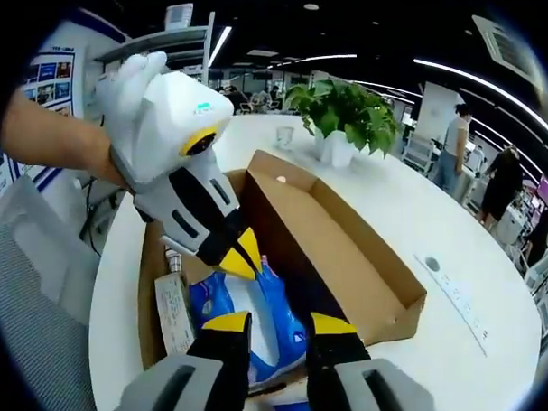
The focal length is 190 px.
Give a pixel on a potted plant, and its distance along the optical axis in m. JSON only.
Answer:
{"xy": [342, 114], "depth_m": 0.473}

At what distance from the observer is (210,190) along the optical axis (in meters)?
0.16

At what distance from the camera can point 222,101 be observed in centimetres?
9.9

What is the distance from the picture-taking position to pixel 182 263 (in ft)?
0.81

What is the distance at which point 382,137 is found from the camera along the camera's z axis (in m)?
0.47

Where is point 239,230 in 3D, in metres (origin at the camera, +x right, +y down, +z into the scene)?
(-0.031, 0.022, 0.168)

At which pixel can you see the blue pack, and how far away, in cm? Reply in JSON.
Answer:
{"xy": [283, 339], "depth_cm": 12.9}

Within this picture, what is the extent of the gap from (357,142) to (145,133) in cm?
53.9

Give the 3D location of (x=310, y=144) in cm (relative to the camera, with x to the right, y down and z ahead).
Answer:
(15.9, -27.2, 81.5)

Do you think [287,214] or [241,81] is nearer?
[287,214]

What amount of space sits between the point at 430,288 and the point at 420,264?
5.9cm

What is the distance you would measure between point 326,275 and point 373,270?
0.13 meters

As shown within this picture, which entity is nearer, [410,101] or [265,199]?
[265,199]

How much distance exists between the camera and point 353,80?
4.95 m

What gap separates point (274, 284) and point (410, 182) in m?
0.73

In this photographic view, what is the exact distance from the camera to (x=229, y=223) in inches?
6.43

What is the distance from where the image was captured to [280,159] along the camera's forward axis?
337mm

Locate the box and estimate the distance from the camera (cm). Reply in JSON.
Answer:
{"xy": [360, 254], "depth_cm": 26.2}

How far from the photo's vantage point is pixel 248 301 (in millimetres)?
159

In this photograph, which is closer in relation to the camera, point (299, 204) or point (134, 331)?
point (134, 331)

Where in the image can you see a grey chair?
(31, 336)
